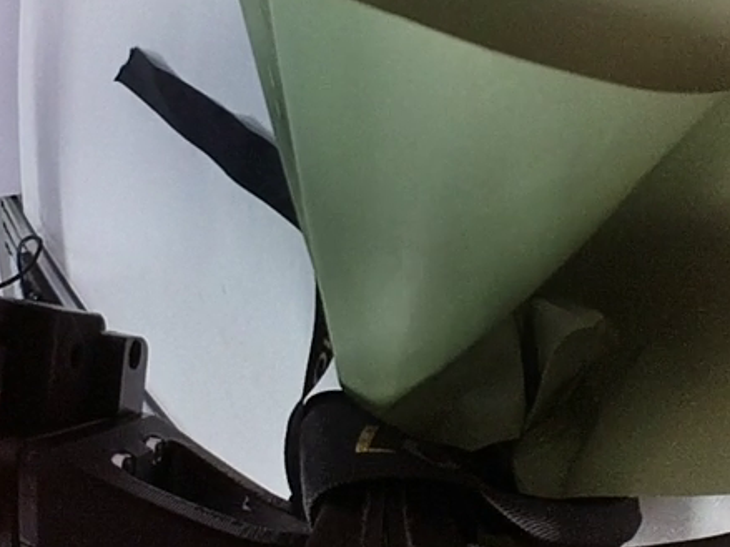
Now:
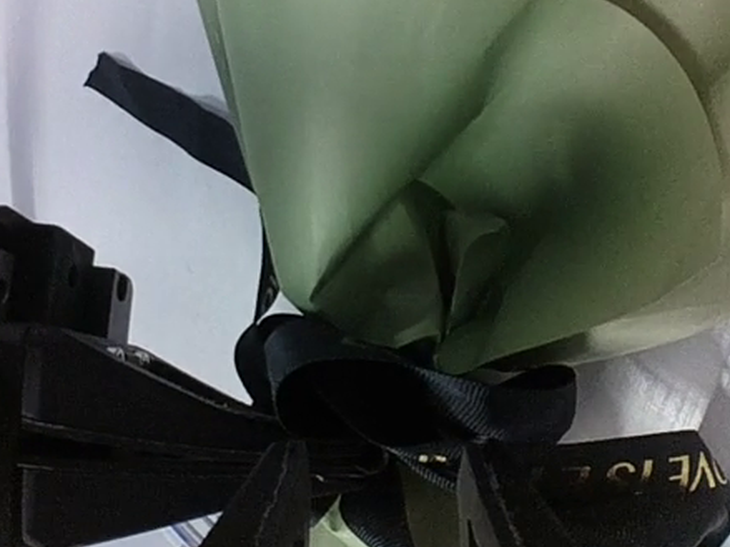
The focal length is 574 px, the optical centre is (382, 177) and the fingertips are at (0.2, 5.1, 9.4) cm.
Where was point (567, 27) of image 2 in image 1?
out of view
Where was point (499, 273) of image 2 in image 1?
[591, 369]
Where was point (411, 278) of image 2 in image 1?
[493, 380]
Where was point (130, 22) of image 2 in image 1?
[165, 15]
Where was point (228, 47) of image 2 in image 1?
[292, 117]
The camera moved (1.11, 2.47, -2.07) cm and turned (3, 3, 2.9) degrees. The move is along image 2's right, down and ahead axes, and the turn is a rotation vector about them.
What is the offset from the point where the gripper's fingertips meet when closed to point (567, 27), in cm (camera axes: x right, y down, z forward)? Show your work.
Match in image 1: out of view, so can't triangulate
Depth ~ 9.2 cm
Right of the camera ~ 3.2 cm
Down from the camera ~ -2.6 cm
From the fingertips = (right, down, depth) - fingertips = (3.2, -2.6, 9.2) - (0.2, 5.1, 9.4) = (3.0, -7.7, -0.2) cm
Between the fingers? no
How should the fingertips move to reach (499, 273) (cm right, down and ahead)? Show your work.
Match in image 1: (591, 369)
Lens distortion: too large to triangulate
Depth ~ 12.7 cm
Right of the camera = (x - centre x) * depth / focal length = (499 - 382) * 12.7 / 574 = 2.6 cm
Down from the camera = (y - centre y) * depth / focal length = (273 - 177) * 12.7 / 574 = 2.1 cm
From the fingertips = (right, down, depth) - fingertips = (2.6, 2.1, 12.7) - (0.2, 5.1, 9.4) = (2.4, -3.0, 3.3) cm
Between the fingers? no
